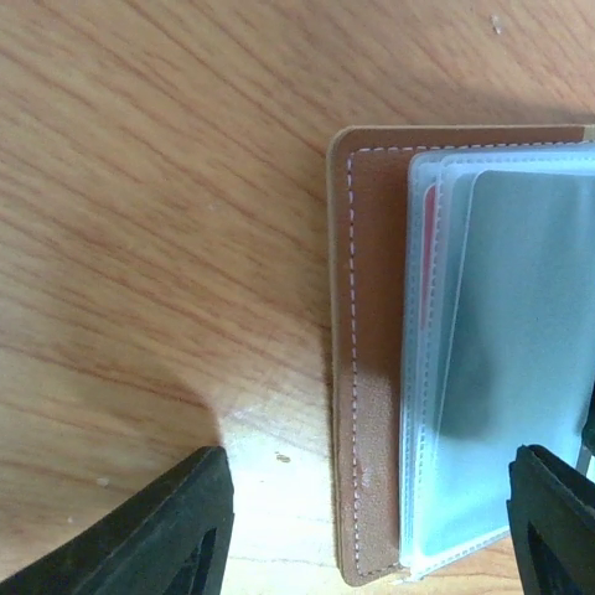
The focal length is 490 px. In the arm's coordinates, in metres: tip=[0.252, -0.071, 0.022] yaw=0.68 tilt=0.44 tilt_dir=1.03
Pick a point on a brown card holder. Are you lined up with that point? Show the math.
Brown card holder: at (367, 158)
Spot straight below the gripper: (350, 450)
Gap right in the picture: about 0.004 m
Gap up in the picture: about 0.060 m
Picture right, in the arm's axes = (cos(yaw), sin(yaw)) = (cos(0.68), sin(0.68)) = (0.778, 0.629)
Picture up, in the arm's axes = (-sin(yaw), cos(yaw)) = (-0.629, 0.778)
Move = gap right * picture right + gap up * picture up = 0.004 * (0.778, 0.629) + 0.060 * (-0.629, 0.778) = (-0.035, 0.049) m
Goal = tip + move = (0.252, -0.071) + (-0.035, 0.049) = (0.217, -0.022) m
Distance to move = sqrt((-0.035)^2 + 0.049^2) = 0.060 m
Lined up (within 0.02 m)? 0.060 >= 0.02, so no
